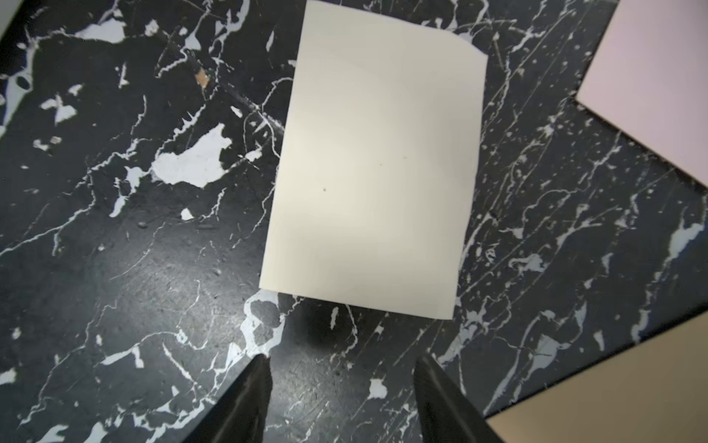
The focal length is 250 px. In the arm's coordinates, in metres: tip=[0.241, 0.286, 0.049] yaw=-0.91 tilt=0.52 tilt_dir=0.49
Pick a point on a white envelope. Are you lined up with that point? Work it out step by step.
White envelope: at (372, 200)
Where the gripper would land: (338, 330)
Offset right in the picture ≈ 0.017 m
Offset up in the picture ≈ 0.064 m
Picture right, in the arm's axes = (cos(yaw), sin(yaw)) = (cos(-0.91), sin(-0.91)) = (0.614, -0.790)
Picture up, in the arm's axes = (-sin(yaw), cos(yaw)) = (0.790, 0.614)
Move = offset right · picture right + offset up · picture up = 0.017 · (0.614, -0.790) + 0.064 · (0.790, 0.614) = (0.061, 0.026) m
New position = tip + move = (0.241, 0.286) + (0.061, 0.026) = (0.302, 0.312) m
Distance to move = √(0.061² + 0.026²) = 0.066 m
Lined up (within 0.02 m)? 0.066 ≥ 0.02, so no
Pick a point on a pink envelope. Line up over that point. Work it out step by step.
Pink envelope: at (632, 94)
Where the gripper would land: (338, 330)
Offset right in the picture ≈ 0.177 m
Offset up in the picture ≈ 0.128 m
Picture right, in the arm's axes = (cos(yaw), sin(yaw)) = (cos(-0.91), sin(-0.91)) = (0.614, -0.790)
Picture up, in the arm's axes = (-sin(yaw), cos(yaw)) = (0.790, 0.614)
Move = offset right · picture right + offset up · picture up = 0.177 · (0.614, -0.790) + 0.128 · (0.790, 0.614) = (0.210, -0.061) m
New position = tip + move = (0.241, 0.286) + (0.210, -0.061) = (0.451, 0.225) m
Distance to move = √(0.210² + (-0.061)²) = 0.219 m
Already lined up (within 0.02 m)? 0.219 ≥ 0.02, so no
